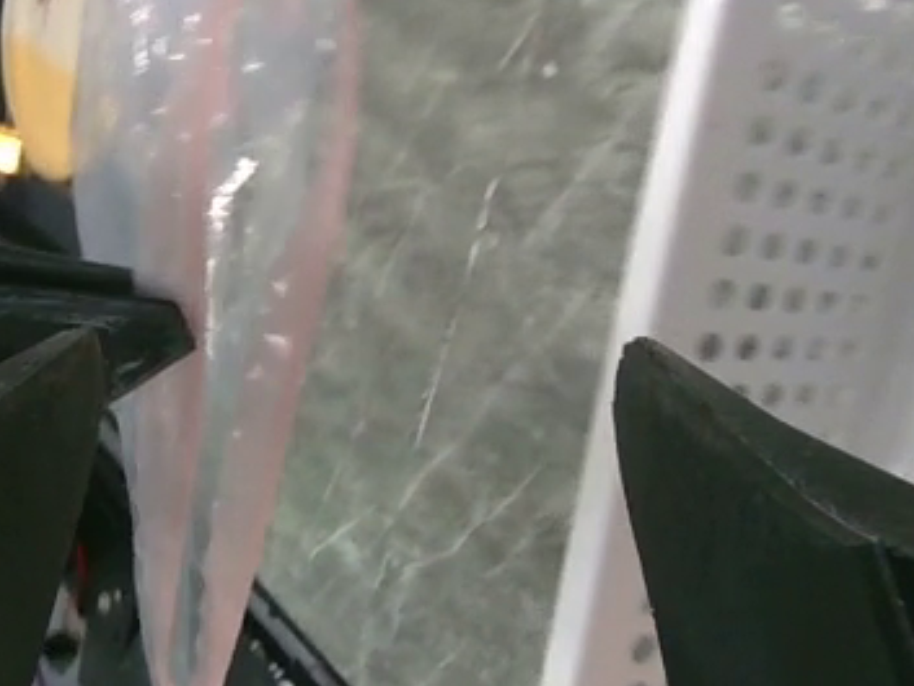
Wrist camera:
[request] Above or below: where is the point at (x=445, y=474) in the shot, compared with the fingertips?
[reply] below
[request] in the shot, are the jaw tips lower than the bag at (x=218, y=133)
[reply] yes
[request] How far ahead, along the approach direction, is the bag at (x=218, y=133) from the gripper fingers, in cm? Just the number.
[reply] 6.4
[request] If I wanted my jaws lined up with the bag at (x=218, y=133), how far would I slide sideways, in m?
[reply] left 0.029
